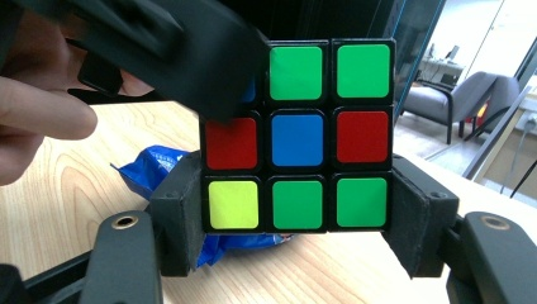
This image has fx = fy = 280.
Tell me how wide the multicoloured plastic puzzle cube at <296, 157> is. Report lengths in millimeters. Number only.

57

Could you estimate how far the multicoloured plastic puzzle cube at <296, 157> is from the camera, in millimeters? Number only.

82

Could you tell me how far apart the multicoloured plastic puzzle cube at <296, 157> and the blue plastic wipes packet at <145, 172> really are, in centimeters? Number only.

16.9

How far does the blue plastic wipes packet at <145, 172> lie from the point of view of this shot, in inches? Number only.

8.4

